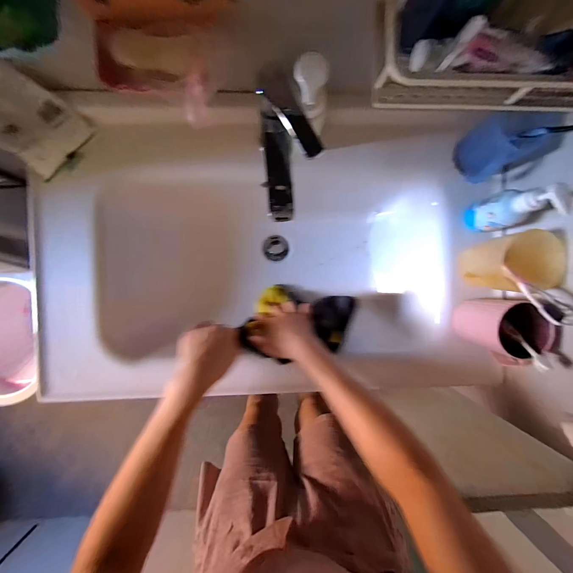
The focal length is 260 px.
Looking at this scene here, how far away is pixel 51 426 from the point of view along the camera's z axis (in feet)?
4.43

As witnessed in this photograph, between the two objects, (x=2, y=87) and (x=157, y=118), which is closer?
(x=2, y=87)

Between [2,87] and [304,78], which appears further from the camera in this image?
[2,87]

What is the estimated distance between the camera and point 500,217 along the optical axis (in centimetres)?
39.8

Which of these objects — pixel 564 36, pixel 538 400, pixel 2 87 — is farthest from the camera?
pixel 538 400

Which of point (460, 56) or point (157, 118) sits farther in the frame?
point (157, 118)

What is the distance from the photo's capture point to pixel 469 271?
0.42 metres

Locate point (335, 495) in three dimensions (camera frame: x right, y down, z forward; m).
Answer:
(0.089, 0.383, 0.478)

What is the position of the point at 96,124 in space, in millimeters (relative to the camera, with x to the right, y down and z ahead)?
(-309, -264, 423)

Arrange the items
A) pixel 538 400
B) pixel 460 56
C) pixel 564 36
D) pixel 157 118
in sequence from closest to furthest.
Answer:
pixel 460 56 < pixel 564 36 < pixel 538 400 < pixel 157 118

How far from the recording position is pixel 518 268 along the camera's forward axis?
16.03 inches

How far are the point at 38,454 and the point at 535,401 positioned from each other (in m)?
1.98

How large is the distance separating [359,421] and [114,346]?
1.450ft

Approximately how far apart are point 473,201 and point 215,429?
1.28 m

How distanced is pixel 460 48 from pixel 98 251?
1.810 ft

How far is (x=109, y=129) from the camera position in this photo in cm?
43.7

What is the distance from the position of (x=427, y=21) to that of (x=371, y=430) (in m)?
0.46

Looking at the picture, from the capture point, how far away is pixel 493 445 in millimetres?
483

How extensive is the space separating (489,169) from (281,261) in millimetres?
401

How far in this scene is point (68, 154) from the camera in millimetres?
425

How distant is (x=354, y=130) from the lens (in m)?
0.50

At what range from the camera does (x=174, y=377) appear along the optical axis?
0.35m

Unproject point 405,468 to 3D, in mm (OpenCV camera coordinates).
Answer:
(138, 213, 303)
